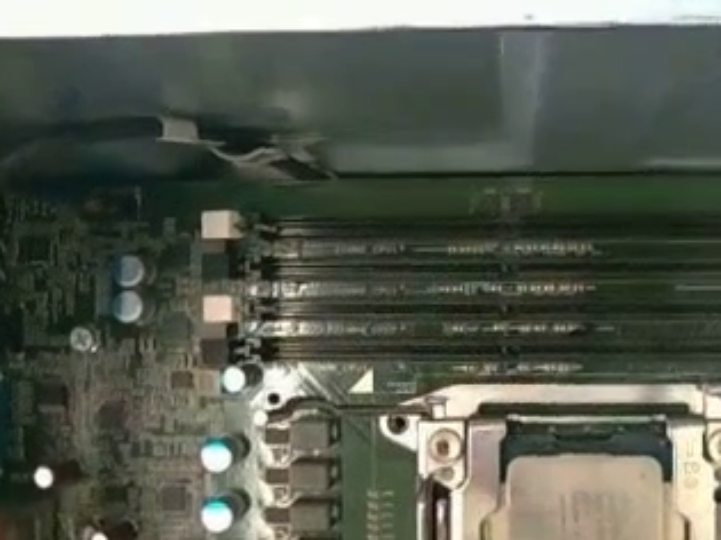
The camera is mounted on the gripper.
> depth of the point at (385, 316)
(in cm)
23.2 cm.
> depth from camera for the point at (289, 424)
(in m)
Depth: 0.234 m.
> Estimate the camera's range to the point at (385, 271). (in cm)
Looks like 23.2 cm.
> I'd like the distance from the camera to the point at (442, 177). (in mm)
Roughly 229 mm from the viewpoint.
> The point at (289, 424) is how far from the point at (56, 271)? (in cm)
~7.3 cm
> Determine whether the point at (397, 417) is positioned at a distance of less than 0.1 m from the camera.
No
